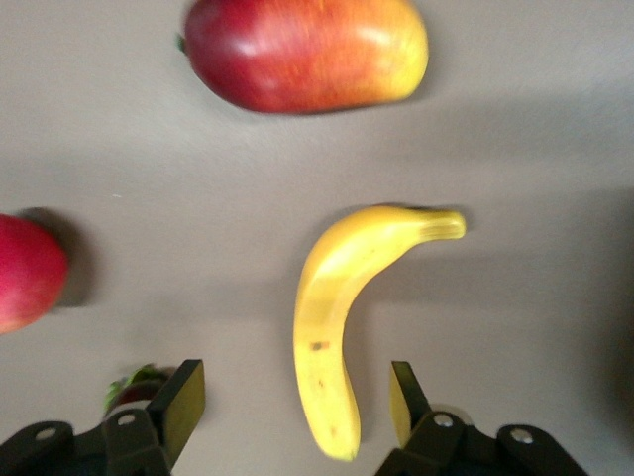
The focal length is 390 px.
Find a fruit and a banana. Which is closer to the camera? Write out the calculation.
Fruit: pixel (269, 55), depth ≈ 17.1 cm
Banana: pixel (372, 237), depth ≈ 21.4 cm
Compare the depths: 17.1 < 21.4
Closer to the camera: fruit
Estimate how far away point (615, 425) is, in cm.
25.8
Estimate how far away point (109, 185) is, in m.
0.265
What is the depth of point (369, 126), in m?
0.227
